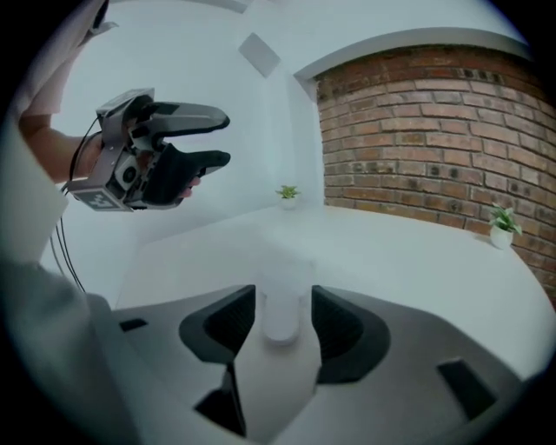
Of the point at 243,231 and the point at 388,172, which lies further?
the point at 388,172

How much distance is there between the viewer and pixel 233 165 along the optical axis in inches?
20.47

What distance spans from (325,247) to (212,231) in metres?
0.317

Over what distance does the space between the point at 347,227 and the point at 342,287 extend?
185 mm

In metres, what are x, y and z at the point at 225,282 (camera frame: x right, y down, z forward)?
(-0.085, 0.089, 0.174)

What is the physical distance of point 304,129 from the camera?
552 millimetres

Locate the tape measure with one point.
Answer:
(281,319)

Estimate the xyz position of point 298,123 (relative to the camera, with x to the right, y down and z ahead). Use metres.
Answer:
(0.071, -0.458, 0.524)

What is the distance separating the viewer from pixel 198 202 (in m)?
0.454

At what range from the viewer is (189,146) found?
0.390 m

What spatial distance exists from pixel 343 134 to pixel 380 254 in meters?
0.594

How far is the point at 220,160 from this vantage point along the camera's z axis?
158mm

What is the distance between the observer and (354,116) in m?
0.458

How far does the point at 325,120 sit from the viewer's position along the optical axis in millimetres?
564

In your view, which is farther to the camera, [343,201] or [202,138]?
[343,201]

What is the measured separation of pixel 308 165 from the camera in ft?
2.005

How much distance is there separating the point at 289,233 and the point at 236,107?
2.008 feet

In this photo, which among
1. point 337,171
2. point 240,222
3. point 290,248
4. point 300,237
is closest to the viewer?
point 290,248
